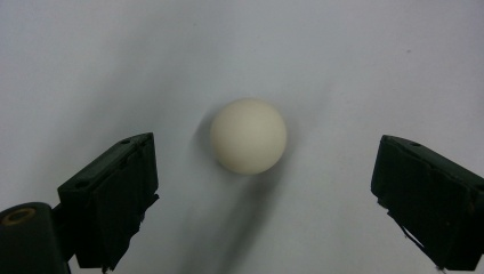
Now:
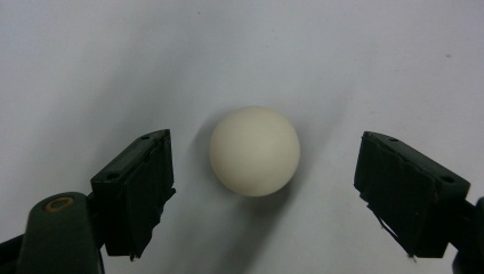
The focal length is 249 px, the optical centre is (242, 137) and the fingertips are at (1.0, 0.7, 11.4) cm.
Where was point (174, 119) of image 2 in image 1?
[176, 114]
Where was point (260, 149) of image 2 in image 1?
[252, 140]
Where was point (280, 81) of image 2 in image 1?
[268, 78]
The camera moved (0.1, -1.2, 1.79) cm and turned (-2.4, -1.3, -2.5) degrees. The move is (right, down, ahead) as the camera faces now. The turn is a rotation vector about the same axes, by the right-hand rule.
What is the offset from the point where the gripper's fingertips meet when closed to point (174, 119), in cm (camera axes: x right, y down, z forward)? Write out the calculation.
Same point in image 1: (176, 114)
Lens distortion: small
Corrected for the turn = (176, 114) rotated by (2.4, 1.3, 2.5) degrees = (183, 101)
Shift in y = 101 - 119 = -18 px
Pixels from centre = 101 - 137 = -36 px
Depth = (focal length · move down - pixels from centre · move ahead) / shift = (249 · (-1.2) - (-36) · 1.79) / (-18) = (-298.8 - (-64.44)) / (-18) = -234.36 / (-18) = 13.0 cm
Right of the camera = (x - centre x) · depth / focal length = (174 - 242) · 13.0 / 249 = -3.6 cm
Down from the camera = (y - centre y) · depth / focal length = (119 - 137) · 13.0 / 249 = -0.9 cm
Offset = (right, down, depth) - fingertips = (-3.6, -0.9, 13.0) - (1.0, 0.7, 11.4) = (-4.6, -1.6, 1.6) cm
Between the fingers? no
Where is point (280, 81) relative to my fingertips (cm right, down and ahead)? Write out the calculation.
Same point in image 1: (268, 78)
Lens distortion: small
Corrected for the turn = (268, 78) rotated by (2.4, 1.3, 2.5) degrees = (277, 68)
Shift in y = 68 - 81 = -13 px
Pixels from centre = 68 - 137 = -69 px
Depth = (focal length · move down - pixels from centre · move ahead) / shift = (249 · (-1.2) - (-69) · 1.79) / (-13) = (-298.8 - (-123.51)) / (-13) = -175.29 / (-13) = 13.5 cm
Right of the camera = (x - centre x) · depth / focal length = (280 - 242) · 13.5 / 249 = 2.1 cm
Down from the camera = (y - centre y) · depth / focal length = (81 - 137) · 13.5 / 249 = -3.0 cm
Offset = (right, down, depth) - fingertips = (2.1, -3.0, 13.5) - (1.0, 0.7, 11.4) = (1.1, -3.7, 2.1) cm
Between the fingers? no
